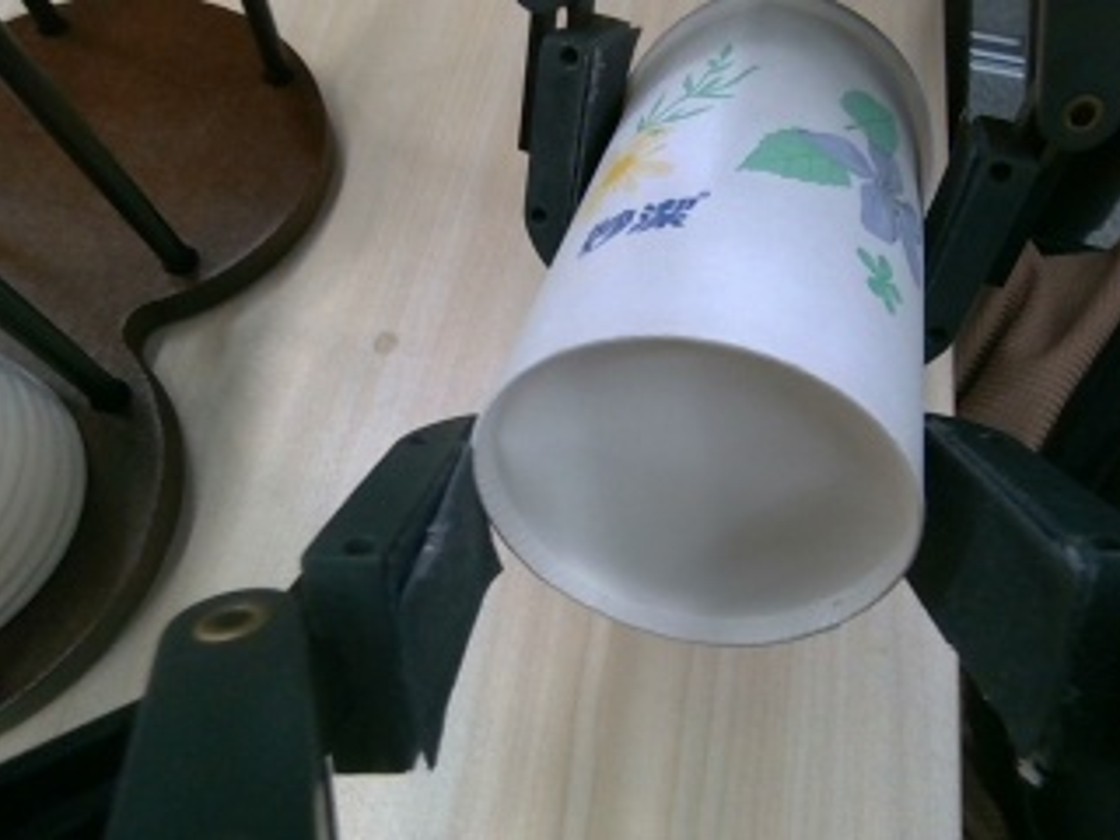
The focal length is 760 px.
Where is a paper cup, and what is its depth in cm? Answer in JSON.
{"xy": [701, 421], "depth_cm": 8.2}
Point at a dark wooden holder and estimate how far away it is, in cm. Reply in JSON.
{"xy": [215, 134], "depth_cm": 20.2}
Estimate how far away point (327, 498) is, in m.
0.177
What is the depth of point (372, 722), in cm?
7.0
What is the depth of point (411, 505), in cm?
7.5
